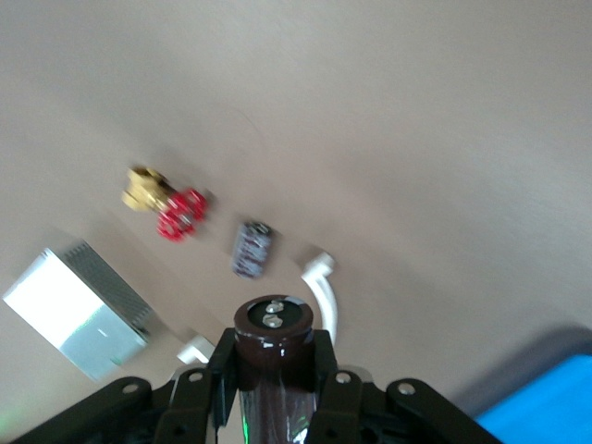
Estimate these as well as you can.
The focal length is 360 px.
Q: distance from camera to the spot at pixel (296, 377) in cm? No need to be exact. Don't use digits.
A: thirteen centimetres
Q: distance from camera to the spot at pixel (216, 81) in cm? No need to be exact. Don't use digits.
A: thirty centimetres
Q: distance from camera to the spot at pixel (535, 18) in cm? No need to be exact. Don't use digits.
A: twenty-five centimetres
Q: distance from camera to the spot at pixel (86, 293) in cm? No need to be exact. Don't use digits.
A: thirty-five centimetres
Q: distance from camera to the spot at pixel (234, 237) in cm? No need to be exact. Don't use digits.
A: thirty-five centimetres
